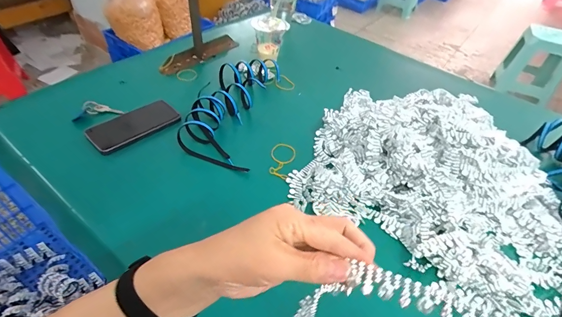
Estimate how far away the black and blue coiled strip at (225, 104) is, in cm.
71.4
